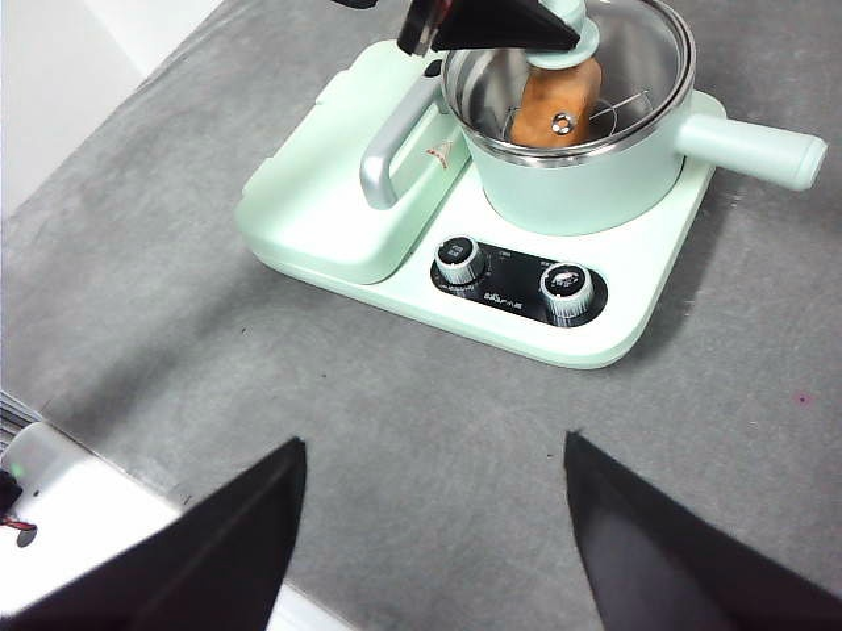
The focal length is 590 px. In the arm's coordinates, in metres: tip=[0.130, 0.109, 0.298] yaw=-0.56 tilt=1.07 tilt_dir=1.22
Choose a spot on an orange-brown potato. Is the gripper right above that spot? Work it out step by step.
Orange-brown potato: at (553, 101)
Going straight down, the gripper lands: below the picture
Gap right in the picture ≈ 0.035 m
Gap up in the picture ≈ 0.305 m
Picture right, in the arm's axes = (cos(yaw), sin(yaw)) = (cos(-0.56), sin(-0.56)) = (0.847, -0.531)
Picture up, in the arm's axes = (-sin(yaw), cos(yaw)) = (0.531, 0.847)
Move = gap right * picture right + gap up * picture up = 0.035 * (0.847, -0.531) + 0.305 * (0.531, 0.847) = (0.192, 0.240) m
Goal = tip + move = (0.130, 0.109) + (0.192, 0.240) = (0.322, 0.349) m
Length of the move = sqrt(0.192^2 + 0.240^2) = 0.307 m
Lined up (within 0.02 m)? 0.307 >= 0.02, so no
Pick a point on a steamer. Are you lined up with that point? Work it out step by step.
Steamer: at (578, 184)
Going straight down, the gripper lands: below the picture
Gap right in the picture ≈ 0.040 m
Gap up in the picture ≈ 0.253 m
Picture right, in the arm's axes = (cos(yaw), sin(yaw)) = (cos(-0.56), sin(-0.56)) = (0.847, -0.531)
Picture up, in the arm's axes = (-sin(yaw), cos(yaw)) = (0.531, 0.847)
Move = gap right * picture right + gap up * picture up = 0.040 * (0.847, -0.531) + 0.253 * (0.531, 0.847) = (0.168, 0.193) m
Goal = tip + move = (0.130, 0.109) + (0.168, 0.193) = (0.298, 0.302) m
Length of the move = sqrt(0.168^2 + 0.193^2) = 0.256 m
Lined up (within 0.02 m)? 0.256 >= 0.02, so no
